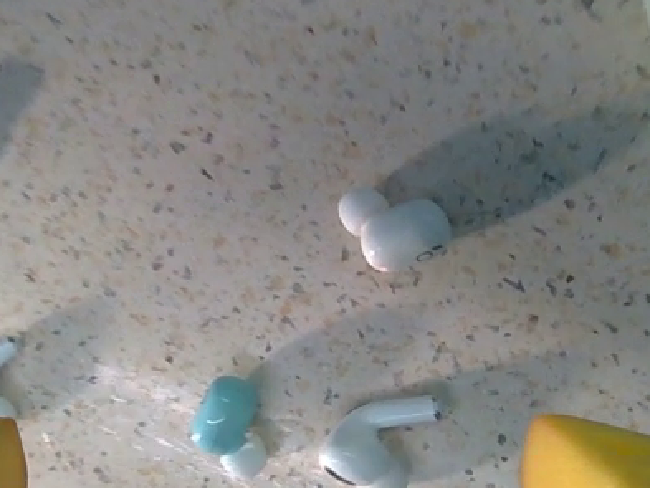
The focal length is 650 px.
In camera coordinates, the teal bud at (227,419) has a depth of 168 mm.
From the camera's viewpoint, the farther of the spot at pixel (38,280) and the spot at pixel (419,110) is the spot at pixel (38,280).
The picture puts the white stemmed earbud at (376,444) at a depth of 163 mm.
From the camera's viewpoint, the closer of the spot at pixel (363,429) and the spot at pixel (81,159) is the spot at pixel (363,429).
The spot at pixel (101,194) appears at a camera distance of 189 mm.
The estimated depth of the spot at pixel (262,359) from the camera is 178 mm.
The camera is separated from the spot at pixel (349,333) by 172 mm.
